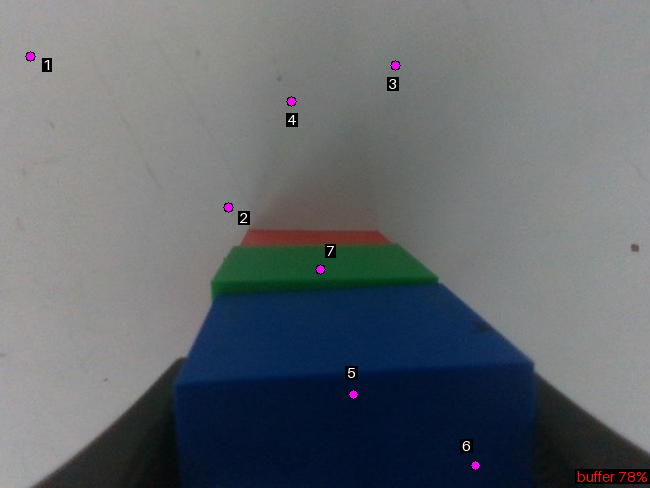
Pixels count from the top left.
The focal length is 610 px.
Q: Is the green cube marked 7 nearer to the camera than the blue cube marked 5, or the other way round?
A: blue cube
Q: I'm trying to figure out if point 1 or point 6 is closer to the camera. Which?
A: point 6
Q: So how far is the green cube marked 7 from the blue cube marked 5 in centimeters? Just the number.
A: 8.0
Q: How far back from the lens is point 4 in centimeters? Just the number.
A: 22.5
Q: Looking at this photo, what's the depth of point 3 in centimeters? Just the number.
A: 22.6
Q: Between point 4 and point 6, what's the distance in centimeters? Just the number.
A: 15.8
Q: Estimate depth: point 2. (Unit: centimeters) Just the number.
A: 22.8
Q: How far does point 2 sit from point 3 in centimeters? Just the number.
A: 8.1
